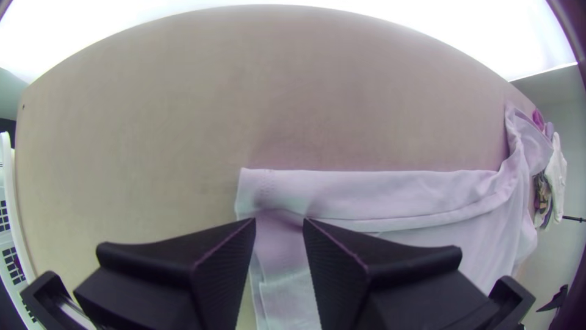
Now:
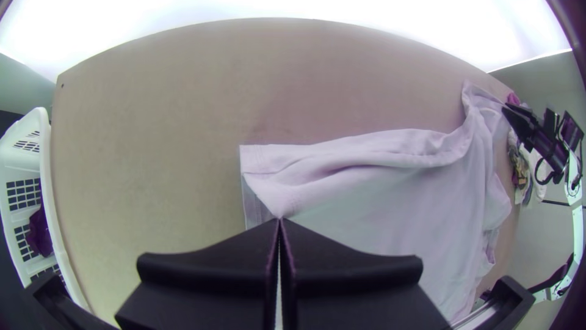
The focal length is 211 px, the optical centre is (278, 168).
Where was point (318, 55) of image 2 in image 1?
[363, 66]
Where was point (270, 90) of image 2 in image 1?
[291, 123]
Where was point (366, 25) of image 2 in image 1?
[415, 28]
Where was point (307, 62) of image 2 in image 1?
[347, 77]
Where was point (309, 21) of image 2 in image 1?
[345, 13]
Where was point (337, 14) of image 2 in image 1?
[379, 9]
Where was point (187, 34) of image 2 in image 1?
[159, 31]
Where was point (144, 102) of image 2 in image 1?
[98, 141]
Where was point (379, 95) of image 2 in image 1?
[438, 128]
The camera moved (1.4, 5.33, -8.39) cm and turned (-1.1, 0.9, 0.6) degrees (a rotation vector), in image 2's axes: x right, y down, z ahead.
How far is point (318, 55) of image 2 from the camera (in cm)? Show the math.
Match in image 1: (363, 66)
Lens distortion: too large to triangulate
Depth ≈ 22.4 cm
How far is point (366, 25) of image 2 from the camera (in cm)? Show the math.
Match in image 1: (415, 28)
Lens distortion: too large to triangulate
Depth ≈ 23.3 cm
